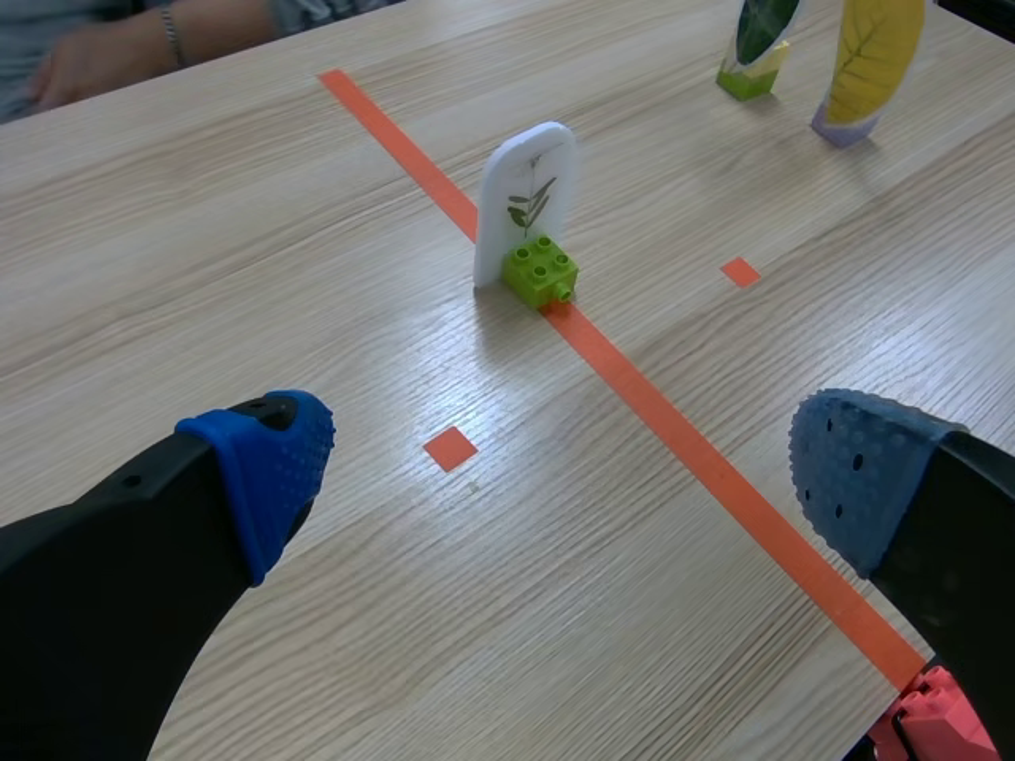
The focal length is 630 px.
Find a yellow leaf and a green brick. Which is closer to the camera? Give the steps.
Yellow leaf: at (879, 35), depth ≈ 40.7 cm
Green brick: at (541, 273), depth ≈ 35.5 cm
Depths: 35.5 < 40.7
Answer: green brick
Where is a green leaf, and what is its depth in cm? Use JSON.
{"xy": [773, 22], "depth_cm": 43.9}
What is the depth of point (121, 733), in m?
0.072
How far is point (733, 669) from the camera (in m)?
0.270
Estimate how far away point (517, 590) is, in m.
0.282
